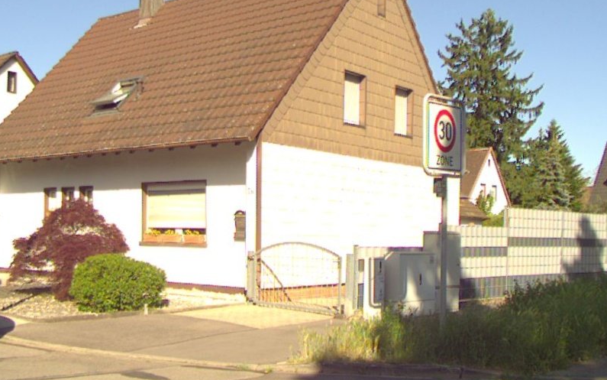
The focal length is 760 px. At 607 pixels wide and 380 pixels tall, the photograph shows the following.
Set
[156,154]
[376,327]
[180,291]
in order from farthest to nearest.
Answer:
[156,154]
[180,291]
[376,327]

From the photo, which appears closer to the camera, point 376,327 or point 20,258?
point 376,327

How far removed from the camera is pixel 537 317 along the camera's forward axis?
32.8ft

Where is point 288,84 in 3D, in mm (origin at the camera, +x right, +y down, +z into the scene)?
(-333, -1967, 15009)

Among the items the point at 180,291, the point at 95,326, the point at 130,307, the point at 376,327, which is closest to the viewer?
the point at 376,327

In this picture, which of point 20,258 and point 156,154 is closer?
point 20,258

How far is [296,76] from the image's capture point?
1538 centimetres

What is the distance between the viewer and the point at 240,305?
13.6 meters

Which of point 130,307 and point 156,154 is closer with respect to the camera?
point 130,307

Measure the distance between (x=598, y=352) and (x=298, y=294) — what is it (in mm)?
6536

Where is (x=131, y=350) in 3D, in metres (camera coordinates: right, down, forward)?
(-2.16, 1.94, 9.26)

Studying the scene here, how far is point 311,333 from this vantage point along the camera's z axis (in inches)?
422

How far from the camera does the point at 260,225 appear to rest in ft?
47.4

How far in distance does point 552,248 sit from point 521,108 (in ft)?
191

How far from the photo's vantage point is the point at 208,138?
14722 mm

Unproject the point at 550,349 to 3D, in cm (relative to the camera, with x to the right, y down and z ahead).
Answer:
(294, 185, 949)

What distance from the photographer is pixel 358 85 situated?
1761 centimetres

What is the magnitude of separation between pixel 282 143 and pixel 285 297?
9.61ft

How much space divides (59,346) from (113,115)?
9089 mm

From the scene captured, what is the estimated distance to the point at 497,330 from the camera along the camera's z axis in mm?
9408

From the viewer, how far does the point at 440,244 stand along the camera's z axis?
554 inches

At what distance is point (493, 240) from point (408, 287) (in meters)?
3.49

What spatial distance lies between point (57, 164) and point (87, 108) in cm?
163
